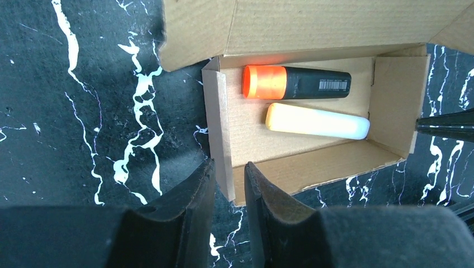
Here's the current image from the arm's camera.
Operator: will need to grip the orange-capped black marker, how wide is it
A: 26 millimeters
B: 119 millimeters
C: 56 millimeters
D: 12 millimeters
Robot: A
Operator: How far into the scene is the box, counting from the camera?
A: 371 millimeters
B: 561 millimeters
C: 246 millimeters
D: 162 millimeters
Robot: D
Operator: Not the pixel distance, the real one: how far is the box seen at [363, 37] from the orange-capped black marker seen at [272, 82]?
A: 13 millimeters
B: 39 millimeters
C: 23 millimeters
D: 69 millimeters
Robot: D
